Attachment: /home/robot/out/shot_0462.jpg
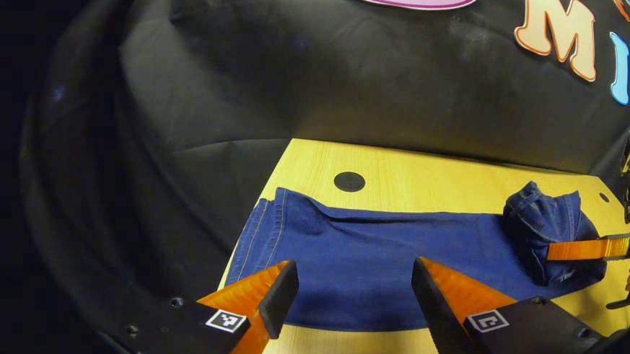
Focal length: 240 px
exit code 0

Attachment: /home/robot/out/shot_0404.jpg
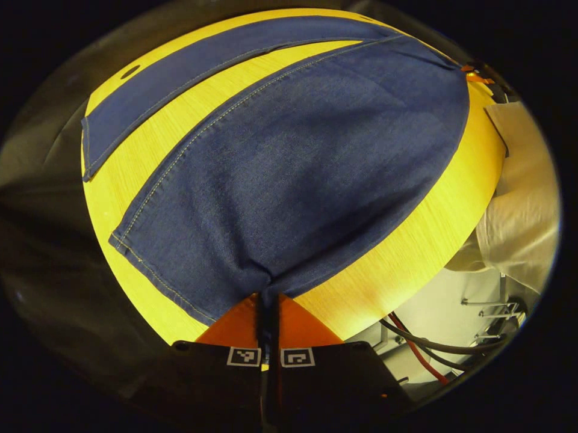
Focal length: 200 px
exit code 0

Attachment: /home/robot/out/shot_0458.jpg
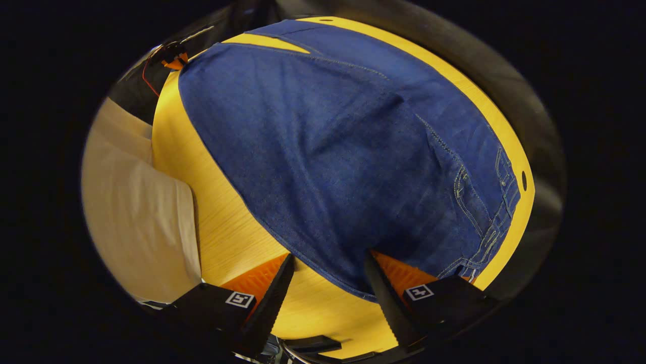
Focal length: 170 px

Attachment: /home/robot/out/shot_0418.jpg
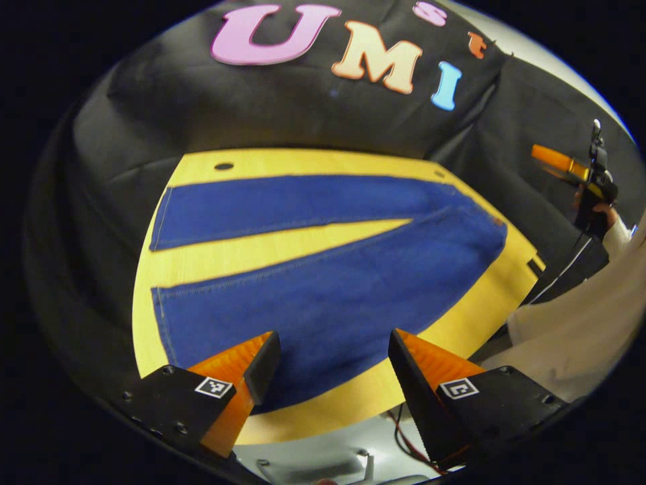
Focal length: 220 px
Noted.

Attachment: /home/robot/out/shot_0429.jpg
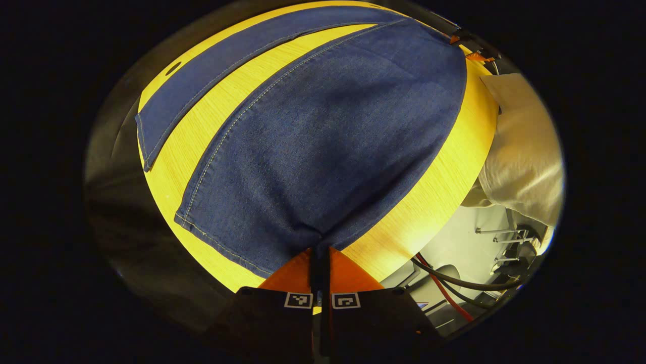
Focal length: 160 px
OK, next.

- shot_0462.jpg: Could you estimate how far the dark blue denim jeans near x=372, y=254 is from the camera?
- 6.7 in
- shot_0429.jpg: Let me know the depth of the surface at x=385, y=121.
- 5.0 in
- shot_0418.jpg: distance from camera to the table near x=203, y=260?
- 10.4 in
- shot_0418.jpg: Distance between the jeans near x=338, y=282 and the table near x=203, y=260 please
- 7.4 in
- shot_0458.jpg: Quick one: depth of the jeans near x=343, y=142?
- 5.2 in
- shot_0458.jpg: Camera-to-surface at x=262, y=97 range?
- 5.6 in
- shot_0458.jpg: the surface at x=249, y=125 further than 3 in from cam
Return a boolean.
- True
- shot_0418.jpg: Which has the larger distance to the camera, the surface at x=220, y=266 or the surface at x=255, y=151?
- The surface at x=255, y=151
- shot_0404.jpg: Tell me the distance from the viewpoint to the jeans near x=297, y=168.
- 5.4 in
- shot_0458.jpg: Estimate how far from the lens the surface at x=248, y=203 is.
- 5.2 in
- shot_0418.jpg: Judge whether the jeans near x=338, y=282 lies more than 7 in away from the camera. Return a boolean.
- True
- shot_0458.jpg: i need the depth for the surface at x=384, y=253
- 4.9 in
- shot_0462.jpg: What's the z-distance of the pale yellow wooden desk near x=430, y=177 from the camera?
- 10.1 in
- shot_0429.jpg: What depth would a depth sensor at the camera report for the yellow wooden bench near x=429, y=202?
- 5.3 in
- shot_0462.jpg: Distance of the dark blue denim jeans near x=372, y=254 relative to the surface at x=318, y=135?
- 8.0 in
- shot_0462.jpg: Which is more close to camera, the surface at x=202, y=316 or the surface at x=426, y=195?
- The surface at x=202, y=316
